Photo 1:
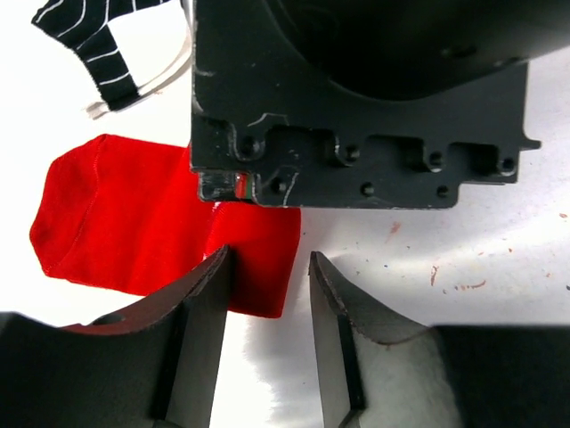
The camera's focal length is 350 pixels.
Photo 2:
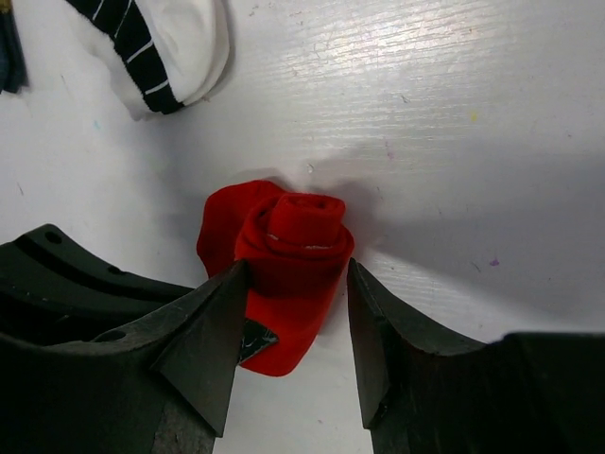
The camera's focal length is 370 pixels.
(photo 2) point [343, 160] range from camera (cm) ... 15.3
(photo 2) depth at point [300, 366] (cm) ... 22.3
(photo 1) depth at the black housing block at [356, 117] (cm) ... 6.9
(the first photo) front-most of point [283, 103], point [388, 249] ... point [283, 103]
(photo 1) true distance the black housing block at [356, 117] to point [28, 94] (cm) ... 22.9
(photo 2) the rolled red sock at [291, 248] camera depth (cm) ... 14.0
